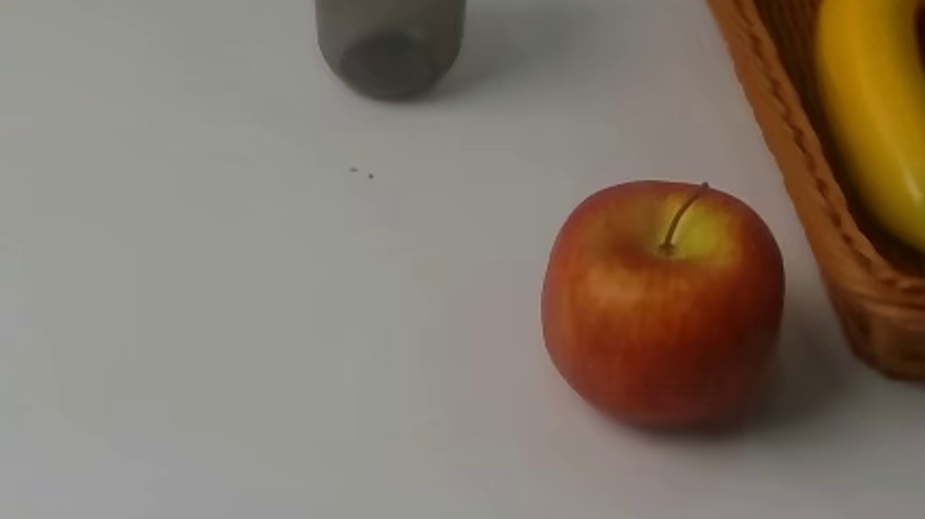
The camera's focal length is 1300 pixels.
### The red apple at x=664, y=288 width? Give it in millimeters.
75 mm

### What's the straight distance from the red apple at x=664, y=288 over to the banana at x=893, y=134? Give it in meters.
0.141 m

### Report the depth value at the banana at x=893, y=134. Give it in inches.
19.1 in

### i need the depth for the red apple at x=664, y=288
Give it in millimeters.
413 mm

